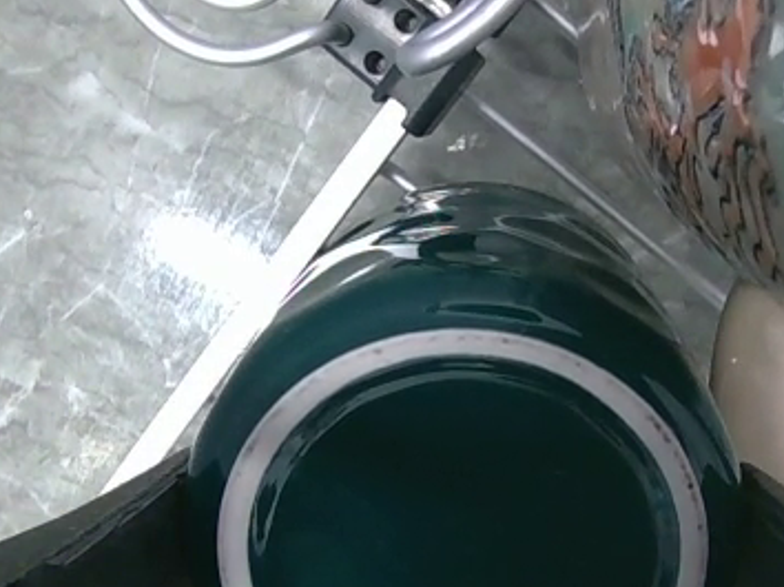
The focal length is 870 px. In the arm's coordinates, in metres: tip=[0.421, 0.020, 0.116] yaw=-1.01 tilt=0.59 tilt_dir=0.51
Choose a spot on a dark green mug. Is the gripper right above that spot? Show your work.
Dark green mug: at (463, 472)
Spot straight below the gripper: (474, 476)
Gap right in the image ≈ -0.001 m
Gap up in the image ≈ 0.015 m
Image right, in the arm's axes = (cos(yaw), sin(yaw)) = (cos(-1.01), sin(-1.01)) = (0.532, -0.847)
Image up, in the arm's axes = (-sin(yaw), cos(yaw)) = (0.847, 0.532)
Move = gap right × image right + gap up × image up = -0.001 × (0.532, -0.847) + 0.015 × (0.847, 0.532) = (0.012, 0.009) m
Target = tip + move = (0.421, 0.020) + (0.012, 0.009) = (0.433, 0.029) m
Length of the move = √(0.012² + 0.009²) = 0.015 m
Lined up (within 0.02 m)? 0.015 < 0.02, so yes
